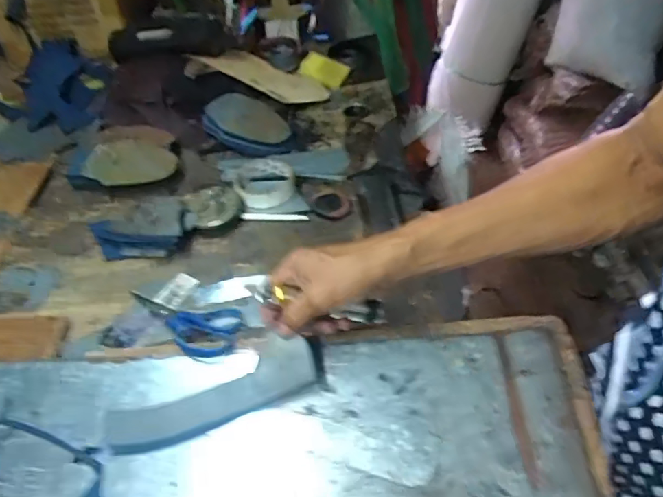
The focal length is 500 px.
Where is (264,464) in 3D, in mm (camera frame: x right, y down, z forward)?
(-60, 193, 444)

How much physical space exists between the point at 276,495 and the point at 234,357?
0.468 feet

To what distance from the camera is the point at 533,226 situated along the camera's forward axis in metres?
0.411

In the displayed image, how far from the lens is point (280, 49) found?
38.41 inches

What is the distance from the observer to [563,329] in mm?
486

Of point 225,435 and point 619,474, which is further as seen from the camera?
point 225,435

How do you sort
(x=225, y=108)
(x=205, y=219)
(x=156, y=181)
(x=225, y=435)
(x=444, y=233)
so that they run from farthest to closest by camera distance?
(x=225, y=108) > (x=156, y=181) > (x=205, y=219) > (x=225, y=435) > (x=444, y=233)

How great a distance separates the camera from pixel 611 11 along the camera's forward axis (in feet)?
4.542

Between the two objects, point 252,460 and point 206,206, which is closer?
point 252,460

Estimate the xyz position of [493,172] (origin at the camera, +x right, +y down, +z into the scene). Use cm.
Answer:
(65.7, -30.8, 202.5)

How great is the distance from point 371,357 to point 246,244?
0.807ft

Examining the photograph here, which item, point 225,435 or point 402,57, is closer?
point 225,435

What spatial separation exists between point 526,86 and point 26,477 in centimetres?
187.9

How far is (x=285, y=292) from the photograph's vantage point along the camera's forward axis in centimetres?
46.2

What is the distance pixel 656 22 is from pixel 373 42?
97.5 cm

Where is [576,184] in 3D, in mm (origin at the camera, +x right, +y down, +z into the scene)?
(195, -51, 397)

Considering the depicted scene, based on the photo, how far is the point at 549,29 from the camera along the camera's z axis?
1787mm

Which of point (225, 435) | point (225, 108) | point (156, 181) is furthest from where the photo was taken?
point (225, 108)

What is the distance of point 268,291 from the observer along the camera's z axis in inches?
18.15

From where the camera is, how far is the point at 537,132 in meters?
1.752

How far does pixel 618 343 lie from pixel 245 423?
33.3 centimetres

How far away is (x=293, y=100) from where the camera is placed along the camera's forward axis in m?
0.868

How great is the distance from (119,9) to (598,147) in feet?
2.873
